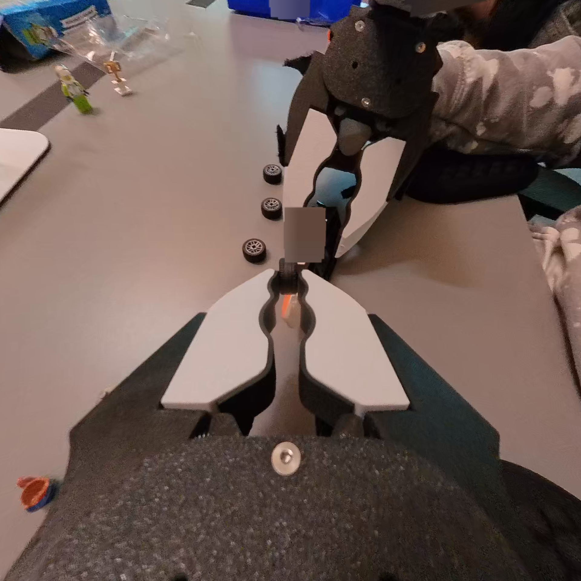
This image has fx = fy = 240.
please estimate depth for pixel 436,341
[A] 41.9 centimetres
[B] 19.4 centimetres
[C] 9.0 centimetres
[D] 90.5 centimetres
[B]
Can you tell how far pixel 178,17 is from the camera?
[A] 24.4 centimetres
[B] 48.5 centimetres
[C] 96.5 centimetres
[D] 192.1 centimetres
[B]
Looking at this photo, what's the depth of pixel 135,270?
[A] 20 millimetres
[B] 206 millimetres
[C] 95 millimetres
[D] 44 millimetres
[B]
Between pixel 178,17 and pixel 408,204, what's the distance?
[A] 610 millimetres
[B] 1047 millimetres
[A]
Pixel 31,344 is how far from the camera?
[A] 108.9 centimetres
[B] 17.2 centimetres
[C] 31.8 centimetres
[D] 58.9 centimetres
[B]
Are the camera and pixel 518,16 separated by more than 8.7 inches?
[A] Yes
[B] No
[A]
